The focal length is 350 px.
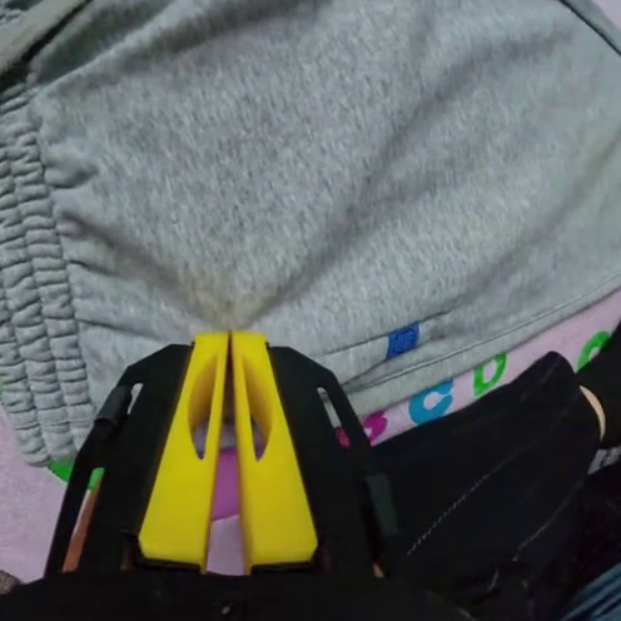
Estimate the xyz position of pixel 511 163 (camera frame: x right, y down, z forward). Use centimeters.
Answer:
(12.6, -8.9, 19.4)

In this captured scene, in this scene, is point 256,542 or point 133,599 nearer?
point 133,599

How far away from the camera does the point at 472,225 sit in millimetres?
192

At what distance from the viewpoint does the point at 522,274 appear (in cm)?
21.5

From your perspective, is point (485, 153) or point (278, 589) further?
point (485, 153)

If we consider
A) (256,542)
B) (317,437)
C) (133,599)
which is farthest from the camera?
(317,437)

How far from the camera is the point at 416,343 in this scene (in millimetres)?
198

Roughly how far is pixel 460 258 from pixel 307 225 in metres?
0.091

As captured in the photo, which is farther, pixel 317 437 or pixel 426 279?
pixel 426 279

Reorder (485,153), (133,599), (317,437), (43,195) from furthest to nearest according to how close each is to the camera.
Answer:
1. (485,153)
2. (43,195)
3. (317,437)
4. (133,599)

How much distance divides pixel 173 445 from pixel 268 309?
3.71 inches

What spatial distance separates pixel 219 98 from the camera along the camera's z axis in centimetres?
12.9

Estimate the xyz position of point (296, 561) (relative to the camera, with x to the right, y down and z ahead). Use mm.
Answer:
(0, 48, 58)

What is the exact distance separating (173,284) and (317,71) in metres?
0.114

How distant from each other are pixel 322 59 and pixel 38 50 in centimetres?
11.8

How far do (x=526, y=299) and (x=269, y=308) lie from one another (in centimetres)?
18.4

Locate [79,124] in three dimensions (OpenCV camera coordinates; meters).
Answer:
(-0.084, -0.077, 0.108)

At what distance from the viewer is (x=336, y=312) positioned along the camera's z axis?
0.567 feet

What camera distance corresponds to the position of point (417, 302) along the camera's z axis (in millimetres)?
186

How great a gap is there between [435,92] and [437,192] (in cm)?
5.2

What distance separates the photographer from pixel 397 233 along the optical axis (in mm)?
179

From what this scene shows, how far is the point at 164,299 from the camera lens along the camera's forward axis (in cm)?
14.1

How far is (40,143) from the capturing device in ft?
0.333
